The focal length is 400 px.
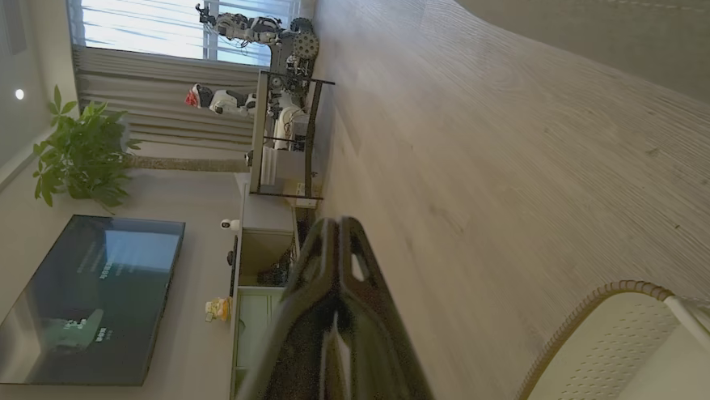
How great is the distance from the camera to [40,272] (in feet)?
7.891

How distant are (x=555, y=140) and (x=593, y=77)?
0.117m

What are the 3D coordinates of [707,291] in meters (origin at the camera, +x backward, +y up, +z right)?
(-0.463, -0.099, 0.387)

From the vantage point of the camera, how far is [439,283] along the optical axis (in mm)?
1064

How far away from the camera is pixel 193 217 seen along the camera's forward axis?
9.811ft

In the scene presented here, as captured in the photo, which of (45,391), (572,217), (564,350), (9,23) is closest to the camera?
(564,350)

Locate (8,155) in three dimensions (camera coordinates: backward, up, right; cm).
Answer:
(-315.5, 36.6, -288.9)

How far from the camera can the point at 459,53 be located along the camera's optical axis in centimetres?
100.1

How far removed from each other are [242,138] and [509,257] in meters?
3.333

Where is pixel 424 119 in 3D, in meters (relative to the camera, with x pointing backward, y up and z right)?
(-1.192, 0.238, 0.205)

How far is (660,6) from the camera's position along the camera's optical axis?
0.159 m

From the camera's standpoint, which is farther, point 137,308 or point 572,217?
point 137,308

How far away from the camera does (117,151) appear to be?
10.613 ft

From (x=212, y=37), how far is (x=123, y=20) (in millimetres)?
789

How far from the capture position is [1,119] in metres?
3.032

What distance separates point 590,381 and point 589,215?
23.8cm

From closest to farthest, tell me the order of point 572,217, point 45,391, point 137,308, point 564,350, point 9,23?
point 564,350, point 572,217, point 45,391, point 137,308, point 9,23

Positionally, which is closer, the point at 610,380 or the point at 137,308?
the point at 610,380

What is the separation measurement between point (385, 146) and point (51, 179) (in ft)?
9.987

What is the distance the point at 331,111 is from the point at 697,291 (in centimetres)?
220.7

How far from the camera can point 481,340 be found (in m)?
0.876

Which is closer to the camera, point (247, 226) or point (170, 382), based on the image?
point (170, 382)

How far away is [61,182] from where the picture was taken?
10.339 feet
